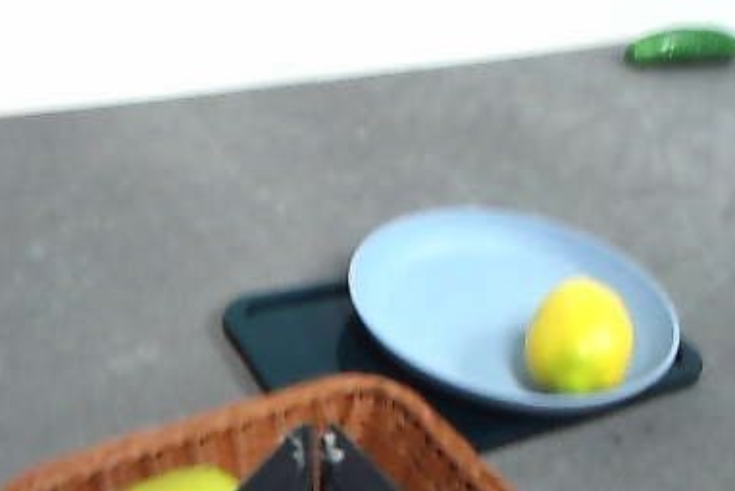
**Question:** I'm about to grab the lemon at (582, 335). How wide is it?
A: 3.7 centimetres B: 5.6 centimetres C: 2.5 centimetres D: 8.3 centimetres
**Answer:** B

